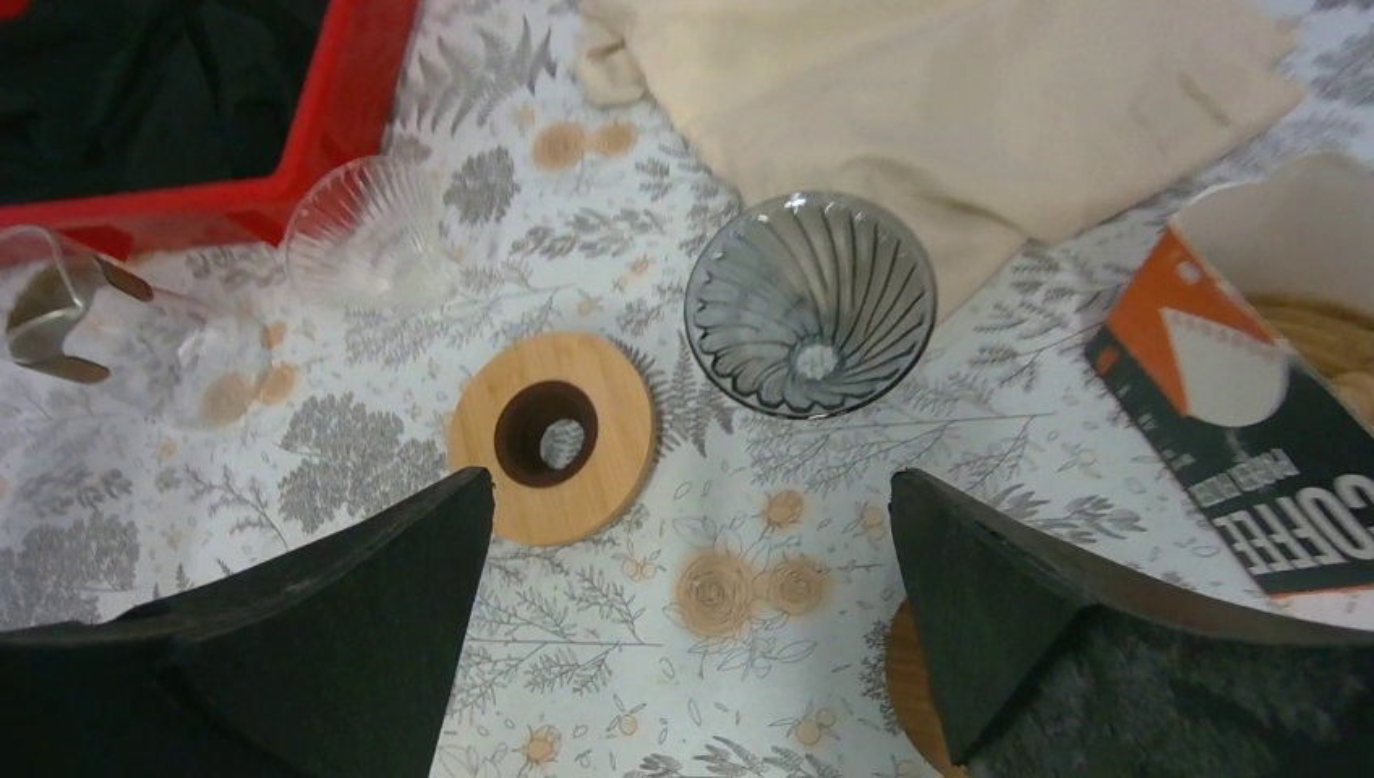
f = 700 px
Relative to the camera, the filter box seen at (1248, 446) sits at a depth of 25.8 cm.
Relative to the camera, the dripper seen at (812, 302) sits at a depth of 36.2 cm.
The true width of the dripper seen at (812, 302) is 10.9 cm.
